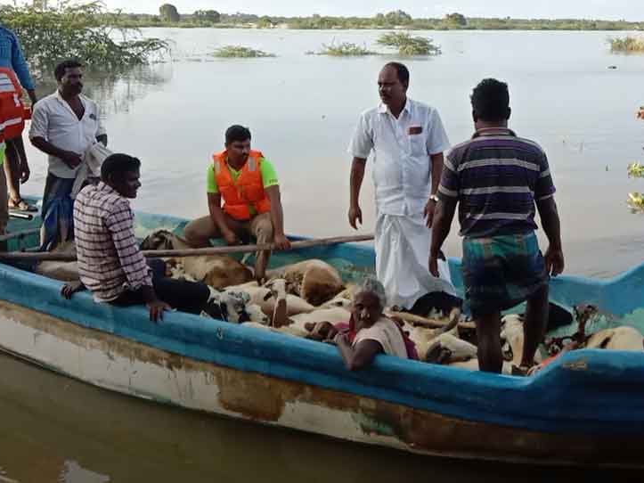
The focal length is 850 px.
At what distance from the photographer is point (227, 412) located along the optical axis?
4.46m

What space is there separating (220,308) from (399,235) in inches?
46.9

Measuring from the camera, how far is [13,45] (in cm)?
643

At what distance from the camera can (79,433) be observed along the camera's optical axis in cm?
467

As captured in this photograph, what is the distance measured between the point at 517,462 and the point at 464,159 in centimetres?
140

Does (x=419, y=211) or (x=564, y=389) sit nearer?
(x=564, y=389)

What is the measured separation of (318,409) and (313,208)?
5210 millimetres

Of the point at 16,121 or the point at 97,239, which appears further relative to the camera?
the point at 16,121

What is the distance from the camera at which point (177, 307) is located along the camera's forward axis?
4670 mm

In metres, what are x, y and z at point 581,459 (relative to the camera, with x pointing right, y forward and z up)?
(1.13, 3.75, -0.95)

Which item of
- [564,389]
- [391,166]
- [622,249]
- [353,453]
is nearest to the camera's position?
[564,389]

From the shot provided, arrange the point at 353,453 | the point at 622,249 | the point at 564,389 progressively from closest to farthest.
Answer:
the point at 564,389, the point at 353,453, the point at 622,249

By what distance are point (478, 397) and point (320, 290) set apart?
1.81 meters

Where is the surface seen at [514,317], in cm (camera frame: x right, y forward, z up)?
(106, 470, -42)

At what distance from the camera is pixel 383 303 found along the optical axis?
153 inches

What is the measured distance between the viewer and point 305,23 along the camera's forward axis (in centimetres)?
7149

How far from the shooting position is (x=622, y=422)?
11.7 ft

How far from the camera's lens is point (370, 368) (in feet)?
12.5

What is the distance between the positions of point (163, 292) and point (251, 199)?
130 cm

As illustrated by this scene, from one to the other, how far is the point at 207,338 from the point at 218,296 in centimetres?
60

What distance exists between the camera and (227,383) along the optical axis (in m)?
4.38

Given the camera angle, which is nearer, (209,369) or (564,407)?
(564,407)

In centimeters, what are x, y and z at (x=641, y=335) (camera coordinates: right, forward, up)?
(165, 443, -48)
